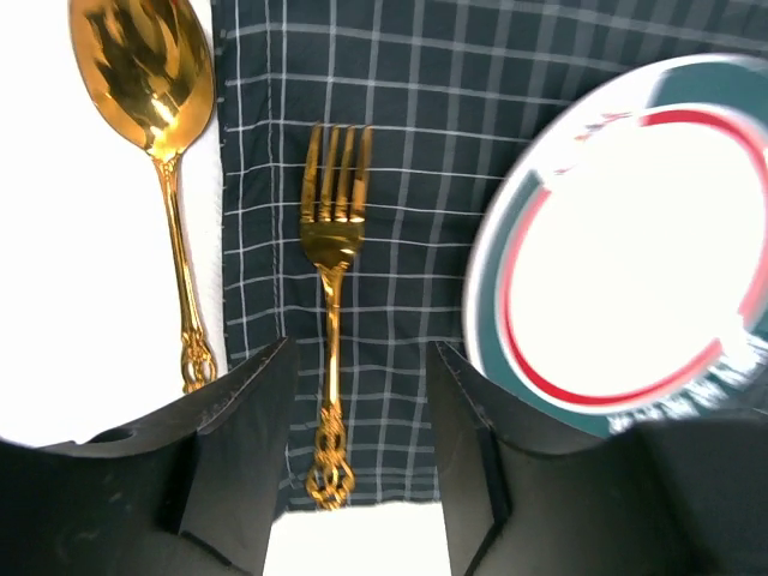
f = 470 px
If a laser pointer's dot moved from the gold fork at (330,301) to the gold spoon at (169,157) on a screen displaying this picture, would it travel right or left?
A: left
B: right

A

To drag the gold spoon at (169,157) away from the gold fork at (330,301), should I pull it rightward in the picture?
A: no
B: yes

A

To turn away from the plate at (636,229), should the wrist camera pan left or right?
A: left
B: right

A

